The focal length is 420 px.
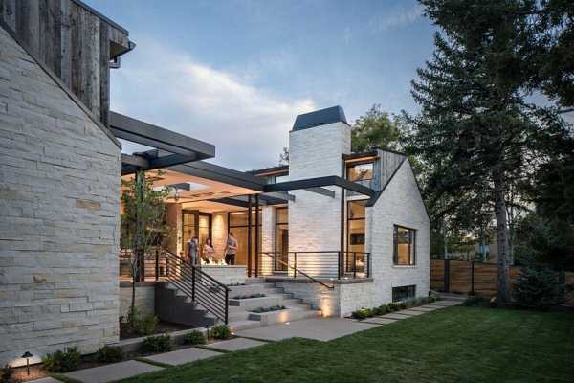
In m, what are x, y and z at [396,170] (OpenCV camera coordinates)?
(4.18, -0.79, 16.22)

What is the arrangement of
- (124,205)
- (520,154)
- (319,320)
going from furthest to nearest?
1. (520,154)
2. (319,320)
3. (124,205)

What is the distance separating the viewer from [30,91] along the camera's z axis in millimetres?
6320

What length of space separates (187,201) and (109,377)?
415 inches

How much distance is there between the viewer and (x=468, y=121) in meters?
16.8

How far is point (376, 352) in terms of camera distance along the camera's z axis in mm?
7328

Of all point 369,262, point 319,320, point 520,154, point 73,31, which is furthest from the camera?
point 520,154

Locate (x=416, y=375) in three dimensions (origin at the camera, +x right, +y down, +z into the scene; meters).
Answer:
(1.81, 2.57, 5.92)

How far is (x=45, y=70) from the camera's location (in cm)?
651

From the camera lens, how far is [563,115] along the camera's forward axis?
1105cm

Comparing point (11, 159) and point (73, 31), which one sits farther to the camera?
point (73, 31)

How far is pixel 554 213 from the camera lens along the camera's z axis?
6.01 metres

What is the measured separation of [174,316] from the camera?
31.4 ft

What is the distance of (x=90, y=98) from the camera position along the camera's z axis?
7355mm

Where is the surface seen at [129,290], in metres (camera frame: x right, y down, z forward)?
(-3.47, 2.18, 9.36)

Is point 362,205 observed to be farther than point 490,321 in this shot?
Yes

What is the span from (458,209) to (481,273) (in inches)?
129

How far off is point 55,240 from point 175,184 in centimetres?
760

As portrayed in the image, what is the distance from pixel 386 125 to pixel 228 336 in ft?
80.2

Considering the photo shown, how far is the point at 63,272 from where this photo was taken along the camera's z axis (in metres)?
6.55

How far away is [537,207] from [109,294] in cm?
696

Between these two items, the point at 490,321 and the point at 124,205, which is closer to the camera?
the point at 124,205

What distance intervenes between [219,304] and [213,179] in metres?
3.50
